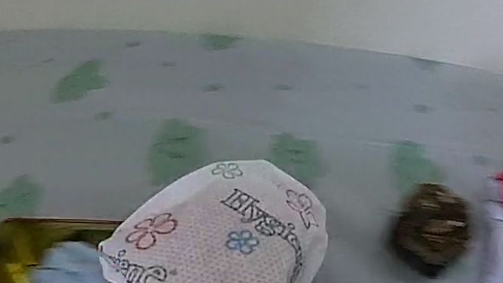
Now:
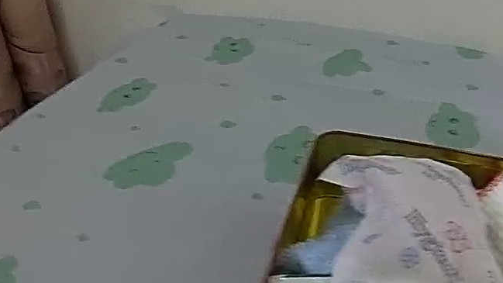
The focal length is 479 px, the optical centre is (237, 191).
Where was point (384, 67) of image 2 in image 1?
[121, 78]
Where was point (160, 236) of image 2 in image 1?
out of view
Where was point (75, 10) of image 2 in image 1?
out of view
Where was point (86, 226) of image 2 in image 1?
out of view
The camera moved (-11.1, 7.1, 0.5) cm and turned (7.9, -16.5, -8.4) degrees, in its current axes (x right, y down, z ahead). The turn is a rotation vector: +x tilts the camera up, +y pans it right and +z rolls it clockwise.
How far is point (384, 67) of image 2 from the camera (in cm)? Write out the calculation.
In image 1: (121, 78)
Lens distortion: too large to triangulate
Depth by eye: about 43.5 cm
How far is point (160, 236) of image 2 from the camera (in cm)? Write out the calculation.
In image 1: out of view, so can't triangulate
Depth by eye: about 28.2 cm
